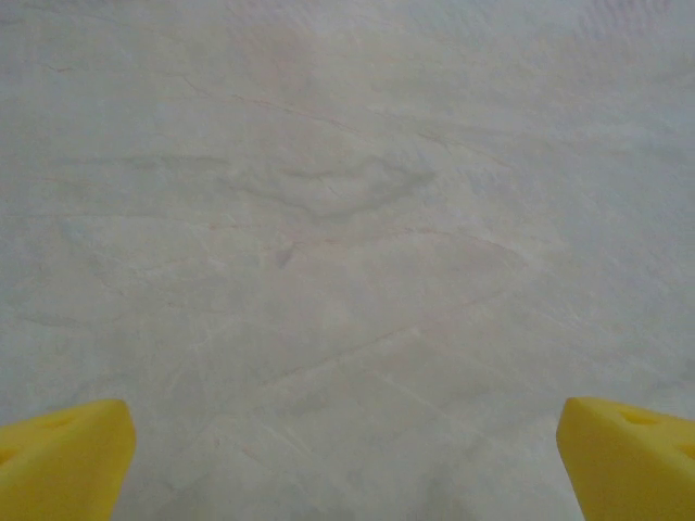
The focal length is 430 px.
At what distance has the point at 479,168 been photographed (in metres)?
0.21

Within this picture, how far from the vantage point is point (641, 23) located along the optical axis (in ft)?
1.02

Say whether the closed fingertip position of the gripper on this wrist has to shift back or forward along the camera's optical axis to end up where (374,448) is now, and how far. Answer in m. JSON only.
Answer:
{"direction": "forward", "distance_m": 0.042}

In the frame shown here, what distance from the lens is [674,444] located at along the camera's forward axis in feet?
0.23

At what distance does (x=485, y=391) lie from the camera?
0.484ft

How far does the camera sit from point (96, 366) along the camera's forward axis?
14.3cm

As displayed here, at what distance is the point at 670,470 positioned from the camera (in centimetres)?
6.3

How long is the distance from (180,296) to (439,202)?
4.67 inches

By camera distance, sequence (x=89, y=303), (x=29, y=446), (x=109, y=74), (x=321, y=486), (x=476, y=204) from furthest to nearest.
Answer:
(x=109, y=74), (x=476, y=204), (x=89, y=303), (x=321, y=486), (x=29, y=446)

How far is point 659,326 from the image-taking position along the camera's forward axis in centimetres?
16.7

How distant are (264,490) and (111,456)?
5.5cm

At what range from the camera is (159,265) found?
0.550 ft

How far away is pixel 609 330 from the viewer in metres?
0.16

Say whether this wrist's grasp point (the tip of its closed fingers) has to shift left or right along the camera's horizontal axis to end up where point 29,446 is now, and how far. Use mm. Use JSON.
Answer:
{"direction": "left", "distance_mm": 52}

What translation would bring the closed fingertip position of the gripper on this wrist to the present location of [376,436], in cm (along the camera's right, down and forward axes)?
(1.0, 2.1, 4.4)

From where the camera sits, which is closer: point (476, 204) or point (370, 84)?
point (476, 204)

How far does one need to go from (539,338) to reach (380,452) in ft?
0.24

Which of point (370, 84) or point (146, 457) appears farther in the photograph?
point (370, 84)

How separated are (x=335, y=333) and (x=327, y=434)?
0.116ft

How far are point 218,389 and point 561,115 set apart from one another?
0.23 metres

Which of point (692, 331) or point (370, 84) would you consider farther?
point (370, 84)

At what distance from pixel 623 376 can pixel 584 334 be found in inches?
0.74

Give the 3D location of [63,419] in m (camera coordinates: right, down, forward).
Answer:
(-0.053, 0.030, 0.081)

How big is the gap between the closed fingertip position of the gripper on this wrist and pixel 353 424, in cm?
4.9

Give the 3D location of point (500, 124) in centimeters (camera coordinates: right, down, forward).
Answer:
(8.7, -7.5, 23.2)

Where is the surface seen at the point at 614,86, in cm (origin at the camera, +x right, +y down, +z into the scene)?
(16.9, -10.9, 26.2)

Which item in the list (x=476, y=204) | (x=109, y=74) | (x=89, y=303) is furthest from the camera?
(x=109, y=74)
